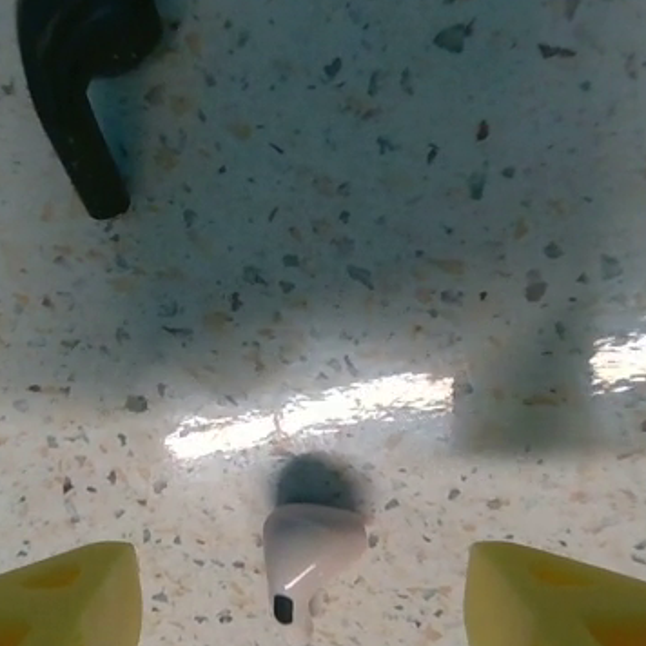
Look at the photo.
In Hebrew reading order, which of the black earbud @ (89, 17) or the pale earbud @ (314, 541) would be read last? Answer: the black earbud
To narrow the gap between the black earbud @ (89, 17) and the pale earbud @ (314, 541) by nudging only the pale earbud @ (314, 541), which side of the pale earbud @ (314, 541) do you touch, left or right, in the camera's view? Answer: right
